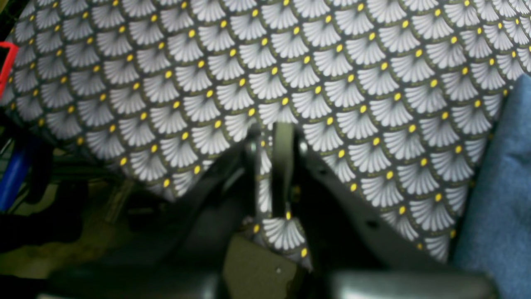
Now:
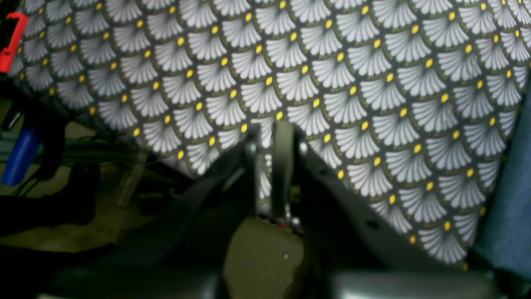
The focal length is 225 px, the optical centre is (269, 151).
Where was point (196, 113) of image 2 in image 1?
[182, 143]
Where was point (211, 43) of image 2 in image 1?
[197, 77]
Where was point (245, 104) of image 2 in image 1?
[229, 133]
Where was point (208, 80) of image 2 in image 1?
[194, 111]
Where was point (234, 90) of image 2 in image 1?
[218, 121]
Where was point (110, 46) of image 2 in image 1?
[100, 78]
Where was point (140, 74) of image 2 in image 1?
[128, 105]
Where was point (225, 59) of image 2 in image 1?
[210, 91]
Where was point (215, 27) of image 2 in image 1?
[201, 61]
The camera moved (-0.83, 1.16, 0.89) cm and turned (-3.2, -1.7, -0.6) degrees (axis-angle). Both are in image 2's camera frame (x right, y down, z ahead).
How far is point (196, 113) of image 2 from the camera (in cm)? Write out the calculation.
In image 1: (182, 143)
Lens distortion: small
Without the rotation = (182, 143) rotated by (3.2, 1.7, 0.6) degrees = (189, 130)
Shift in y = 130 - 113 = 17 px
Pixels from centre = 130 - 151 = -21 px
Depth = (focal length * move down - pixels from centre * move ahead) / shift = (225 * 1.16 - (-21) * 0.89) / 17 = (261 - (-18.69)) / 17 = 279.69 / 17 = 16.5 cm
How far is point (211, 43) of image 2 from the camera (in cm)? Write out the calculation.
In image 1: (197, 77)
Lens distortion: small
Without the rotation = (197, 77) rotated by (3.2, 1.7, 0.6) degrees = (204, 63)
Shift in y = 63 - 43 = 20 px
Pixels from centre = 63 - 151 = -88 px
Depth = (focal length * move down - pixels from centre * move ahead) / shift = (225 * 1.16 - (-88) * 0.89) / 20 = (261 - (-78.32)) / 20 = 339.32 / 20 = 17.0 cm
